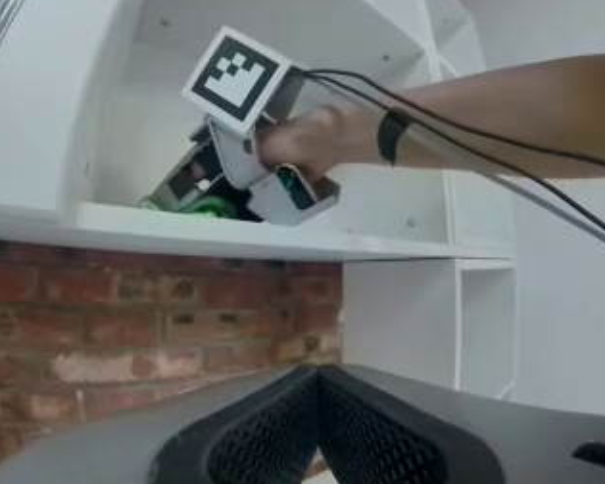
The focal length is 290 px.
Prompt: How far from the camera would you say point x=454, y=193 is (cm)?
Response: ~37.6 cm.

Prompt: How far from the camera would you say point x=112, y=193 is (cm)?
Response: ~33.6 cm.

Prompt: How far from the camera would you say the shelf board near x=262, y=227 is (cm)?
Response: ~20.3 cm.

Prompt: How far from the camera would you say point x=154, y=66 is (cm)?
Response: ~36.9 cm.

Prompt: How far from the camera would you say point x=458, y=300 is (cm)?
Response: ~36.2 cm.

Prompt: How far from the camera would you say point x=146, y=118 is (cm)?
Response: ~36.5 cm.

